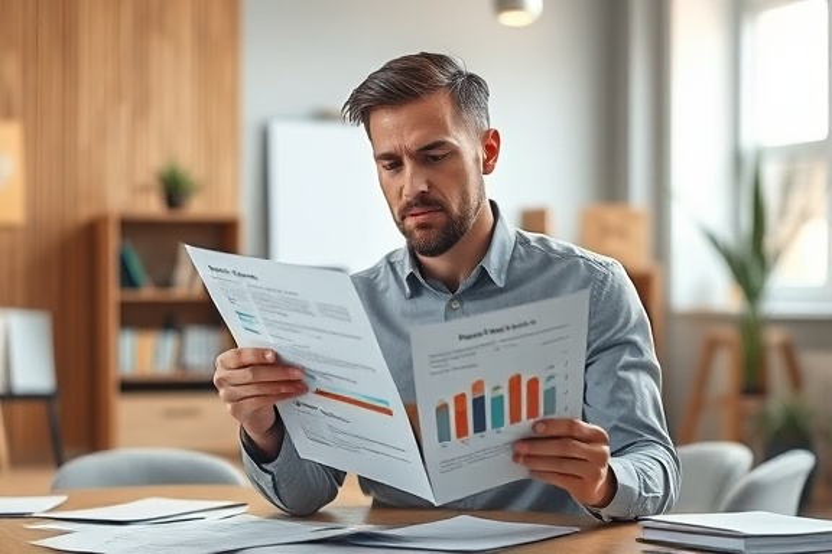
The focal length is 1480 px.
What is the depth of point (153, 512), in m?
2.242
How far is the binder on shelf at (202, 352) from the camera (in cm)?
728.9
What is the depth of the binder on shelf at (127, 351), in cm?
714.5
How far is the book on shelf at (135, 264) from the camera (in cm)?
718.8
